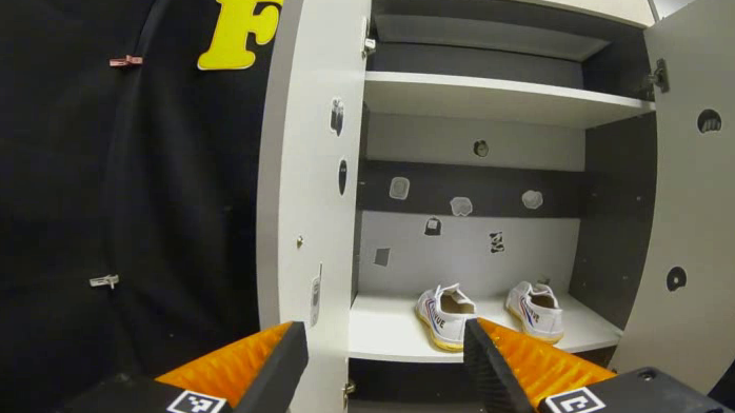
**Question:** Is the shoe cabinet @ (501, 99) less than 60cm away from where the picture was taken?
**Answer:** yes

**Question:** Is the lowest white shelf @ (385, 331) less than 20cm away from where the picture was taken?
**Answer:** no

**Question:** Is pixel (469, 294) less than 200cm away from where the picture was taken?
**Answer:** yes

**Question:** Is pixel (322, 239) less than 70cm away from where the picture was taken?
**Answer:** yes

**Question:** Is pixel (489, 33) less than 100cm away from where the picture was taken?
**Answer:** yes

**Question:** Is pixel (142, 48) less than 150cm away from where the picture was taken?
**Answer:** yes

